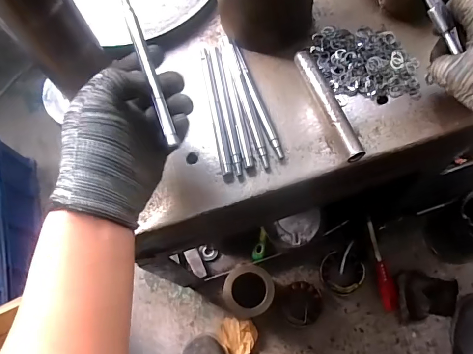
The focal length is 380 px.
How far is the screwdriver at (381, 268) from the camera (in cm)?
79.8
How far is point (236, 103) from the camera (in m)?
0.423
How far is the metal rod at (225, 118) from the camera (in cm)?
42.9
